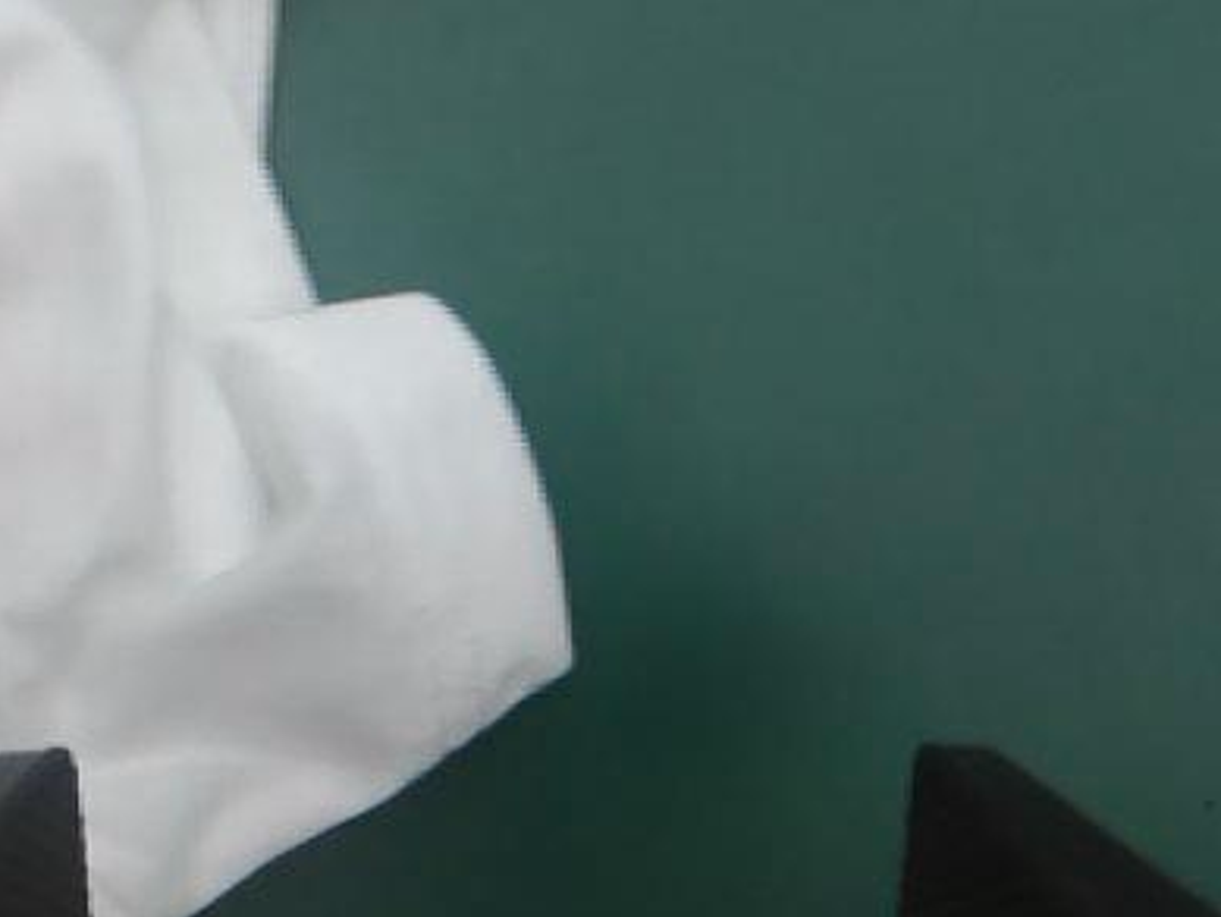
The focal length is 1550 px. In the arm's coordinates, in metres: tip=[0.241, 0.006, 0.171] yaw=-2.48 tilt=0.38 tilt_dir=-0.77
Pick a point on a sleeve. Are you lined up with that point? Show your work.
Sleeve: pixel (375, 526)
Going straight down, the gripper lands at: (506, 713)
Error right in the image ≈ -0.016 m
Error up in the image ≈ 0.024 m
Image right, in the arm's axes = (cos(yaw), sin(yaw)) = (cos(-2.48), sin(-2.48)) = (-0.789, -0.614)
Image up, in the arm's axes = (-sin(yaw), cos(yaw)) = (0.614, -0.789)
Move = error right * image right + error up * image up = -0.016 * (-0.789, -0.614) + 0.024 * (0.614, -0.789) = (0.027, -0.009) m
Target = tip + move = (0.241, 0.006) + (0.027, -0.009) = (0.268, -0.003) m
Length of the move = sqrt(0.027^2 + (-0.009)^2) = 0.028 m
Lined up (within 0.02 m)? 0.028 >= 0.02, so no
